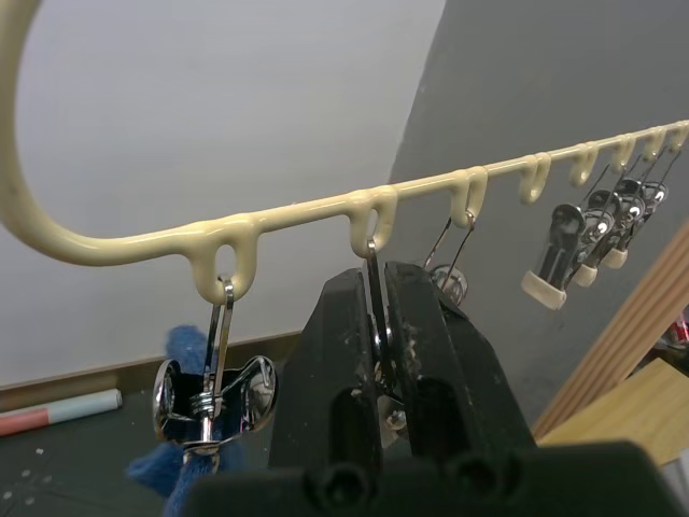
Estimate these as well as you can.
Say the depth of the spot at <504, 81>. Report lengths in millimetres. about 762 millimetres
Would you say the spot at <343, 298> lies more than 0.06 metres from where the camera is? yep
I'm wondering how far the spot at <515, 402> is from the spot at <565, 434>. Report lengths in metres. about 0.37 metres
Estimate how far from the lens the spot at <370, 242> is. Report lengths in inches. about 4 inches
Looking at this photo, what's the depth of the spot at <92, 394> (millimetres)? about 977 millimetres
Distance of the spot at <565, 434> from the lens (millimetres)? about 370 millimetres
